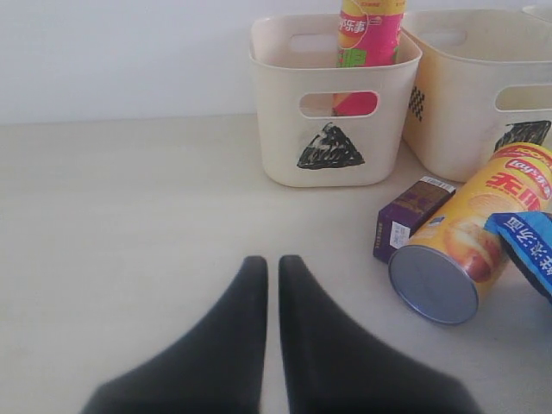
Need to know the nearer one: the spot at (422, 279) or the spot at (183, 118).
a. the spot at (422, 279)
b. the spot at (183, 118)

a

Which of the two, the spot at (262, 297) or the purple carton located at (410, 216), is further from the camera?
a. the spot at (262, 297)
b. the purple carton located at (410, 216)

b

Estimate the distance from the camera to the spot at (451, 179).
a. 102.5 cm
b. 211.0 cm
c. 49.7 cm

c

How far from the camera would you say the spot at (210, 158) is?
a. 19.6 cm
b. 11.6 cm
c. 33.3 cm
d. 56.3 cm

d

